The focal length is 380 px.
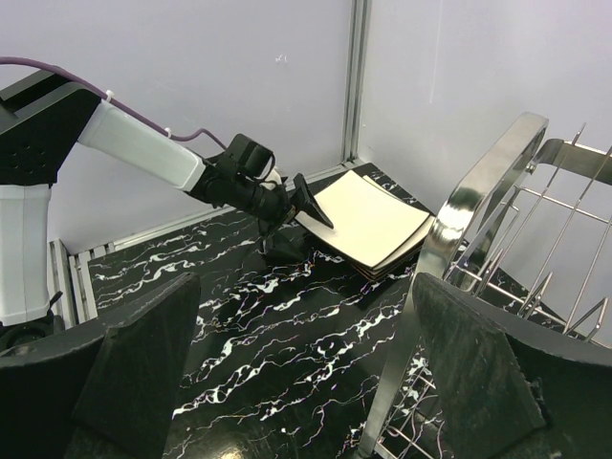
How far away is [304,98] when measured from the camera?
86.9cm

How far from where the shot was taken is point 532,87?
1.805 ft

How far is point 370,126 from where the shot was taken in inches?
36.92

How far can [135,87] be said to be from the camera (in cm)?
67.6

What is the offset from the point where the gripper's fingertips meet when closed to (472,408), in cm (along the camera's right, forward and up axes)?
(4.4, -5.3, -2.6)

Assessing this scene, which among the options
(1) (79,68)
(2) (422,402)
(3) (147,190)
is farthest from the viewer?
(3) (147,190)

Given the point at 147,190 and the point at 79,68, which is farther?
the point at 147,190

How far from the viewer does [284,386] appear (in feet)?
1.85

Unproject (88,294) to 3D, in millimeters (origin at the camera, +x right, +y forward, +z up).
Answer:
(-410, 688, -112)

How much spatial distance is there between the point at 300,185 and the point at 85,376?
0.64 meters

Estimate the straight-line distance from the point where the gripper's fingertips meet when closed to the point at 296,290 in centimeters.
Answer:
55.2

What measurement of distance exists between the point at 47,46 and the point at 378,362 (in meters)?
0.72

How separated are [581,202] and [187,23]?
0.70m

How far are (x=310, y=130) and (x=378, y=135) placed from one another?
168mm

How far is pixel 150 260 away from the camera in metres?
0.74

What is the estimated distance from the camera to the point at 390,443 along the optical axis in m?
0.51

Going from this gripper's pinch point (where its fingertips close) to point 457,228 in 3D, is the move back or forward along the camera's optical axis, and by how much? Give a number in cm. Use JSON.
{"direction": "forward", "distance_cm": 7.7}

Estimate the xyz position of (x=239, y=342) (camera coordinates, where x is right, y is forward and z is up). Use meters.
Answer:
(-0.116, 0.617, -0.180)

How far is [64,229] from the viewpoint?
0.78 metres

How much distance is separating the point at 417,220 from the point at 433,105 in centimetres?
22.7

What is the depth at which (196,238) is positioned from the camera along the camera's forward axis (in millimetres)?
789

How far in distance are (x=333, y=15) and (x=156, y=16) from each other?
355mm

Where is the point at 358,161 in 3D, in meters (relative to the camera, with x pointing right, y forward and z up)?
(0.132, 1.024, 0.198)

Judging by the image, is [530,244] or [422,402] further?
[530,244]

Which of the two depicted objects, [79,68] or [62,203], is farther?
[62,203]

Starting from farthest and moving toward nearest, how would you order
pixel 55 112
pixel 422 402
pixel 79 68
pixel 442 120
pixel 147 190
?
pixel 147 190 → pixel 442 120 → pixel 79 68 → pixel 422 402 → pixel 55 112

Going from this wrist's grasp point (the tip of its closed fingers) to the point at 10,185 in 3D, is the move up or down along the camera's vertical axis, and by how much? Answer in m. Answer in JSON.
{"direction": "up", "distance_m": 0.067}
